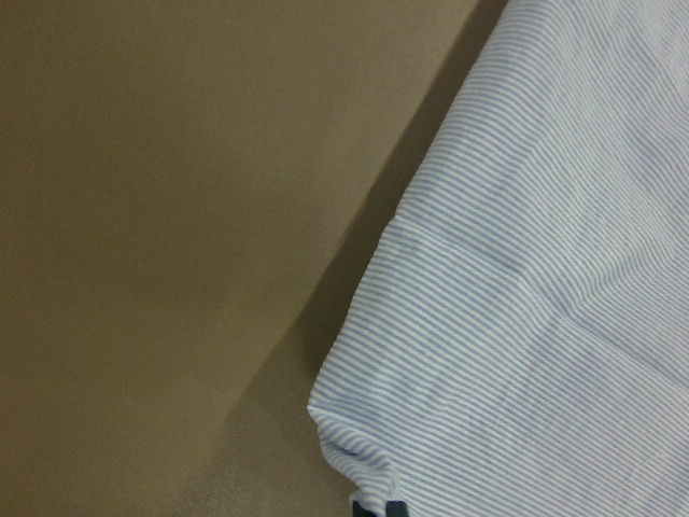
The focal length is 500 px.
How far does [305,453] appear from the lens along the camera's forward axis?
0.637ft

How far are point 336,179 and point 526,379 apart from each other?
12.2 centimetres

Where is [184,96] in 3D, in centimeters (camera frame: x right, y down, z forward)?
(-5.4, -5.6, 16.9)

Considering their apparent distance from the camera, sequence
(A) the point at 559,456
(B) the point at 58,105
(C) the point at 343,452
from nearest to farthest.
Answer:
(B) the point at 58,105, (C) the point at 343,452, (A) the point at 559,456

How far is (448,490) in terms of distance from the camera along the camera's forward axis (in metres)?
0.208

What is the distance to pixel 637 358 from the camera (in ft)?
0.797

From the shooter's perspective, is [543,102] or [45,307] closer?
[45,307]

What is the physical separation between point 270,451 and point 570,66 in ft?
0.673

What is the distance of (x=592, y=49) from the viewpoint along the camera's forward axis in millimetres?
227

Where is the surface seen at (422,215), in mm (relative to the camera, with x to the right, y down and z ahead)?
(30, -18, 196)

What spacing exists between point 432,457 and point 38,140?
0.182m

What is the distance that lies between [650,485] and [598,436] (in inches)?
1.87

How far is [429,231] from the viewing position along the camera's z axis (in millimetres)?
196

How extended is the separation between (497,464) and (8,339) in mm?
194

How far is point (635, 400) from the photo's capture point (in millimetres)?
244

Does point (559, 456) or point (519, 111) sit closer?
point (519, 111)

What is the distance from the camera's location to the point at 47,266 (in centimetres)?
15.9

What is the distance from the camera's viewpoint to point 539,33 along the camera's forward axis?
21.0 centimetres

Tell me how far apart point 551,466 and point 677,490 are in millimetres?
86

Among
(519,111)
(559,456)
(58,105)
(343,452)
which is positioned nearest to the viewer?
(58,105)

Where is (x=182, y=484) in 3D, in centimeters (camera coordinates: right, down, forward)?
(-5.8, 8.0, 17.9)

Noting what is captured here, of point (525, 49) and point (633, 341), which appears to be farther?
point (633, 341)

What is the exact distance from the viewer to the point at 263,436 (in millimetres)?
188
